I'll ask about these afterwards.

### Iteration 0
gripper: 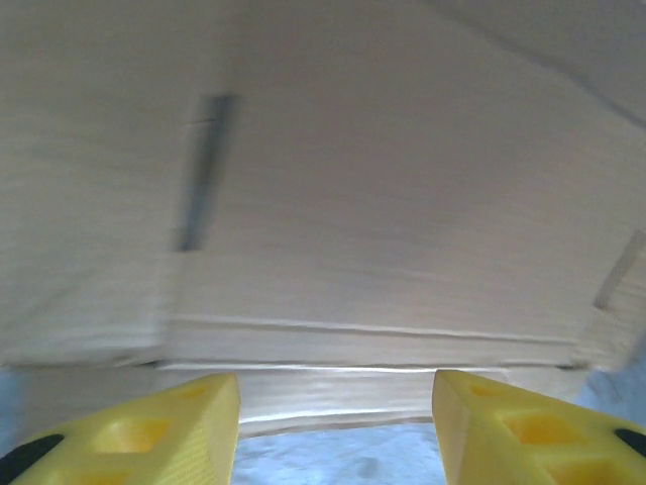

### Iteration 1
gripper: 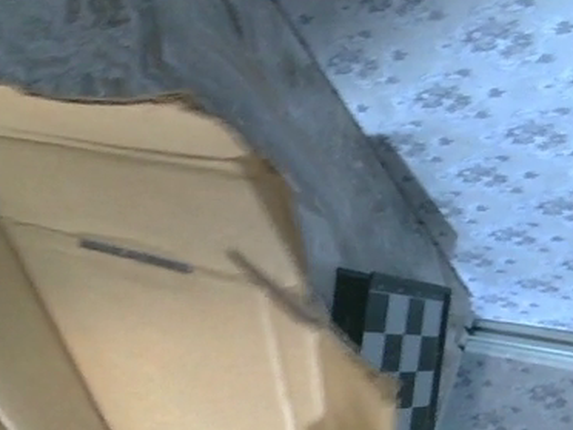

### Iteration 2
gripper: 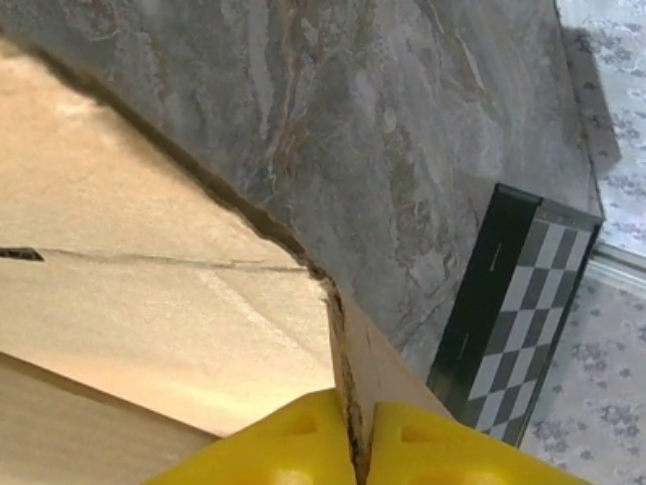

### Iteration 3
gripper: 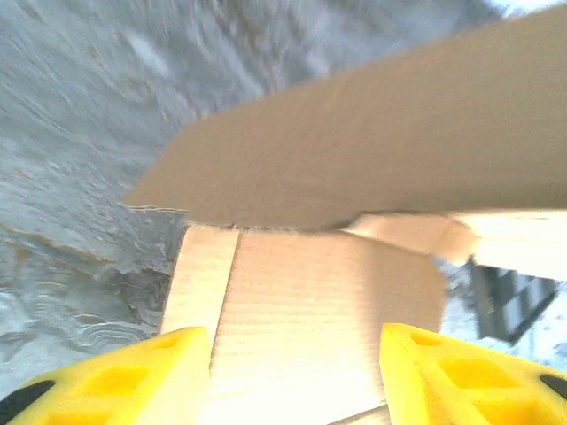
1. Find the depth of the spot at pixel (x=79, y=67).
20.8 cm.
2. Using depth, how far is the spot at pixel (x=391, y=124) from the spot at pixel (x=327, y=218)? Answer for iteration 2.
7.3 cm.
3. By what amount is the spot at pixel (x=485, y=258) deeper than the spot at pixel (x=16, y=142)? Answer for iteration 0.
9.8 cm.
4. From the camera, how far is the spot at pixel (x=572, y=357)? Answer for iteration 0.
29.7 cm.
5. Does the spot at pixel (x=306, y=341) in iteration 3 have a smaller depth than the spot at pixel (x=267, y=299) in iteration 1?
No.
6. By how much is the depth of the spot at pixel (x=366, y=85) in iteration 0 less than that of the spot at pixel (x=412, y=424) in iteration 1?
51.6 cm.
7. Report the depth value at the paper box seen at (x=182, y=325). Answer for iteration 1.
27.0 cm.
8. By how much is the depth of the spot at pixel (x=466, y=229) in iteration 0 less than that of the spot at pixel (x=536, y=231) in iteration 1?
48.8 cm.
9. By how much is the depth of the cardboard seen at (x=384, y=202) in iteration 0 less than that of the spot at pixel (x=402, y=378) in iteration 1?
47.3 cm.
